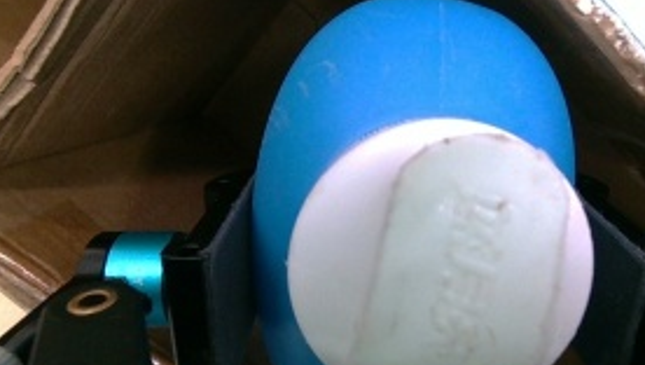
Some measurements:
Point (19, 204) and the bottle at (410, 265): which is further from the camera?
Point (19, 204)
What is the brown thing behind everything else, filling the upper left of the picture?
It is the inside of a cardboard box.
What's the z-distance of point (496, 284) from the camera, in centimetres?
6.3 centimeters
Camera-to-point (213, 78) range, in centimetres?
21.3 centimeters
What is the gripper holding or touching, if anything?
It is holding a blue container with a round white top between its jaws.
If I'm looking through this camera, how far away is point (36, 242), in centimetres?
9.7 centimeters
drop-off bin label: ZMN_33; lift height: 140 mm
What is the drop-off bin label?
The drop-off bin label is ZMN_33.
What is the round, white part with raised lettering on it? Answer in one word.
Cap
